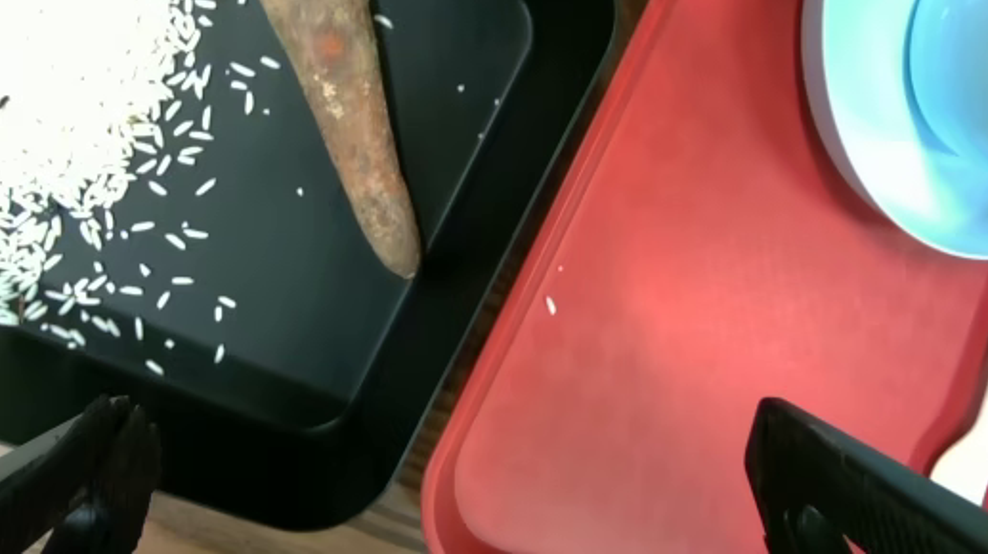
What is the lateral distance, with direction, from the gripper tips to the white spoon?
227 millimetres right
What's the fingertip-to-target distance if the target is the red tray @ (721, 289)?
~180 millimetres
camera to the white spoon distance pls
~272 millimetres
In the wrist camera's image, what's the vertical gap between the white spoon and the gripper's pointing direction?
151 millimetres down
